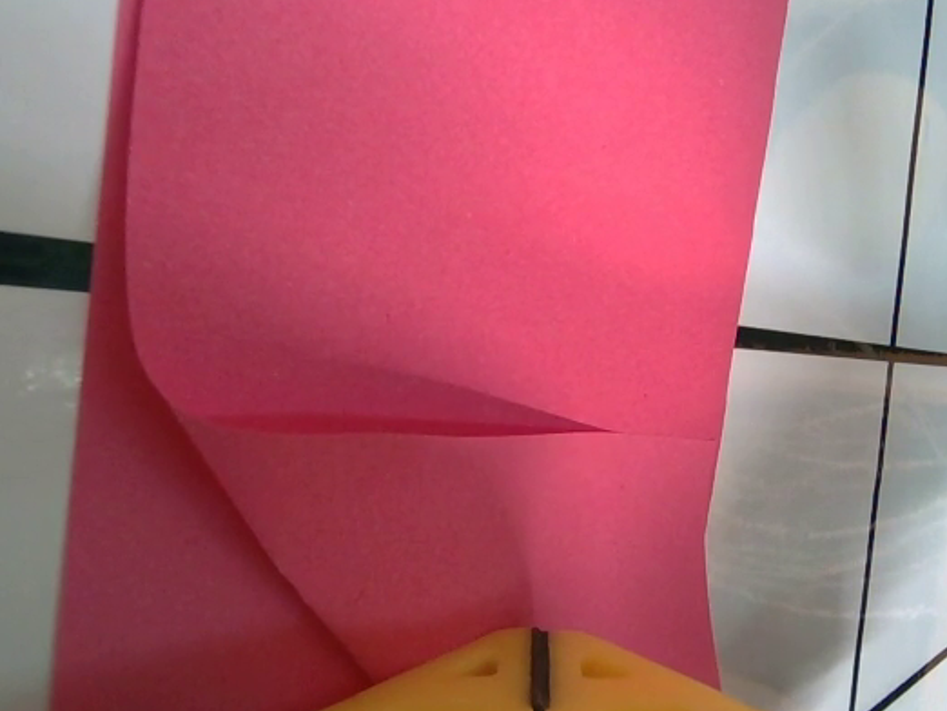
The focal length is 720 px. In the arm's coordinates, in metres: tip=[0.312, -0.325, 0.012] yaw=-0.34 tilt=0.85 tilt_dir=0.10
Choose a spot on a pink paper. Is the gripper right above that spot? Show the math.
Pink paper: at (445, 238)
Going straight down, the gripper lands at: (520, 656)
Gap right in the picture ~ -0.012 m
Gap up in the picture ~ 0.054 m
Picture right, in the arm's axes = (cos(yaw), sin(yaw)) = (cos(-0.34), sin(-0.34)) = (0.943, -0.333)
Picture up, in the arm's axes = (-sin(yaw), cos(yaw)) = (0.333, 0.943)
Move = gap right * picture right + gap up * picture up = -0.012 * (0.943, -0.333) + 0.054 * (0.333, 0.943) = (0.007, 0.055) m
New position = tip + move = (0.312, -0.325) + (0.007, 0.055) = (0.319, -0.270) m
Distance to move = sqrt(0.007**2 + 0.055**2) = 0.055 m
Lined up (within 0.02 m)? 0.055 >= 0.02, so no
